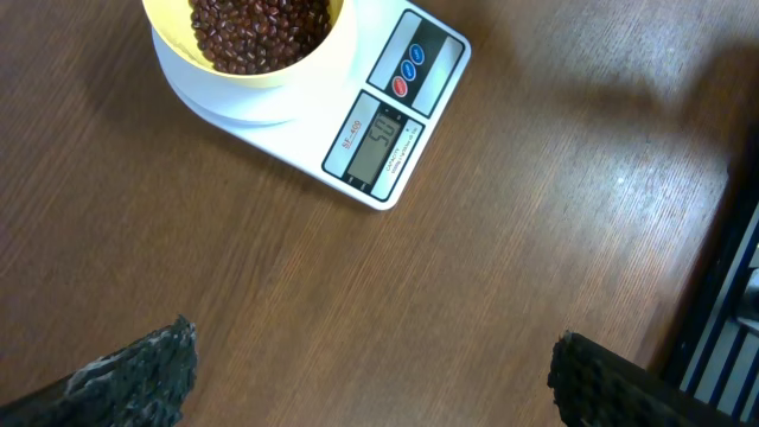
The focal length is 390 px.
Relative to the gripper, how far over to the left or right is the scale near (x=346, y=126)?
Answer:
Left by 1.0 in
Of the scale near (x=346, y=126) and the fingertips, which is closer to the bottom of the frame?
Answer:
The fingertips
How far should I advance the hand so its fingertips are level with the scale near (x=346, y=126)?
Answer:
8.4 in
